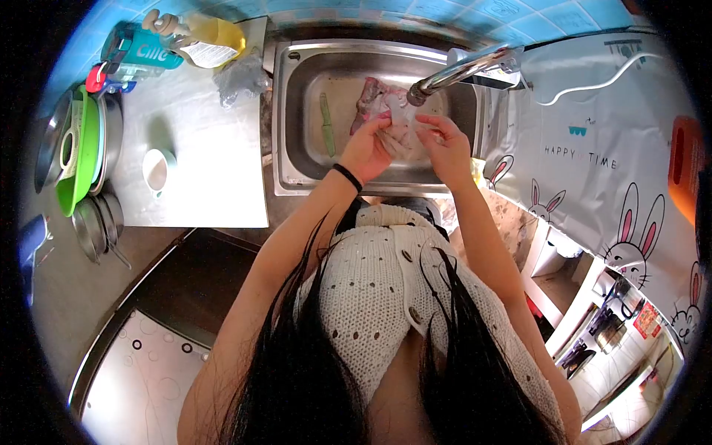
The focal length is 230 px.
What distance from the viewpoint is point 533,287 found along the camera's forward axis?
151.7 centimetres

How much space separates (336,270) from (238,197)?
36.8 centimetres

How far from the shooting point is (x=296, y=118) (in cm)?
58.7

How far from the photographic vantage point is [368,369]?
0.141m

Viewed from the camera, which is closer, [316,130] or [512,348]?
[512,348]

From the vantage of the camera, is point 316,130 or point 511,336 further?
point 316,130

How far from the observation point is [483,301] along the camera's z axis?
18.8 centimetres

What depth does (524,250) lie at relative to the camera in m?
1.621

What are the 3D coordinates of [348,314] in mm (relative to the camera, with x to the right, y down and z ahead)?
(-14, 73, 170)

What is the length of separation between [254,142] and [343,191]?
26.0 cm

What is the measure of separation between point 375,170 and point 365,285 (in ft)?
0.671

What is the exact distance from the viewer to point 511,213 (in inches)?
59.49

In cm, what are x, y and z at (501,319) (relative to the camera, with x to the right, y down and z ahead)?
(12.8, 9.2, 17.4)

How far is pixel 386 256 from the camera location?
0.245 m

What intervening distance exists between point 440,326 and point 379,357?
0.067m

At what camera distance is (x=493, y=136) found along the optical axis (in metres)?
0.539

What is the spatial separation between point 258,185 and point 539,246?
1999mm

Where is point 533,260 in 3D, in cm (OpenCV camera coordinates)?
(145.7, 33.3, 157.3)

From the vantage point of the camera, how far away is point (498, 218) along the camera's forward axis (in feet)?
4.786

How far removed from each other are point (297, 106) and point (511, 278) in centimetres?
66.5
